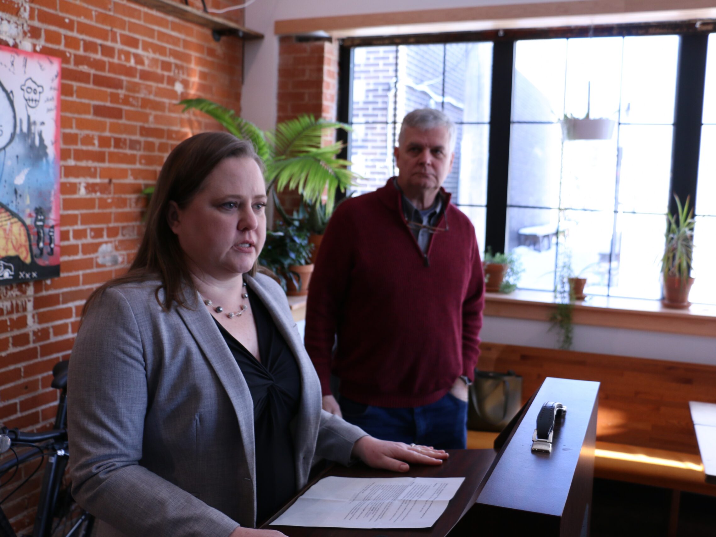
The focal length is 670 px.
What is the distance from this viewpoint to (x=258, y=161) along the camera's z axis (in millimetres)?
1404

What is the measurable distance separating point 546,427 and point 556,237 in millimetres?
3384

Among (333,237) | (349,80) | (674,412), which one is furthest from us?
(349,80)

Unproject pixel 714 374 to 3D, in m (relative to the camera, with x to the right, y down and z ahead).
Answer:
(1.97, 0.59, 3.72)

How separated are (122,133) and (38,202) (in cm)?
69

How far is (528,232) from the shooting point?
14.5ft

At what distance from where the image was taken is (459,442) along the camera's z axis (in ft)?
8.04

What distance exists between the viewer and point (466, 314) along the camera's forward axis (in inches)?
106

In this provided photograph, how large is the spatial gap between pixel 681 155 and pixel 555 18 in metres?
1.10

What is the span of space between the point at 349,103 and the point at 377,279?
2.67 meters

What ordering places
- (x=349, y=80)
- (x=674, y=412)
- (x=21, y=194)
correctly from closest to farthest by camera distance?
(x=21, y=194)
(x=674, y=412)
(x=349, y=80)

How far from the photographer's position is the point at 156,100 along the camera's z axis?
3.76 metres

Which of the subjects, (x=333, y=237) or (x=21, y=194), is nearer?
(x=333, y=237)

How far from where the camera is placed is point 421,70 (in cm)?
454

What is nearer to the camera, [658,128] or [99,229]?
[99,229]

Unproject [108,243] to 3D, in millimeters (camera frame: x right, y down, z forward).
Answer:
(-1291, -128, 3456)

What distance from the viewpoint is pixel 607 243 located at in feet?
13.8

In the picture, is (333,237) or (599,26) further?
(599,26)

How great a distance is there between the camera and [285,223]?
169 inches

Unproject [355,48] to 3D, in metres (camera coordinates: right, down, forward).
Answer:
(-0.02, -1.53, 4.66)

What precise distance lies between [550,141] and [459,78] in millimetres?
729

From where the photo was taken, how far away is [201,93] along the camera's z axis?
13.7ft

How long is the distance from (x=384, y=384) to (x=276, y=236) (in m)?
1.87
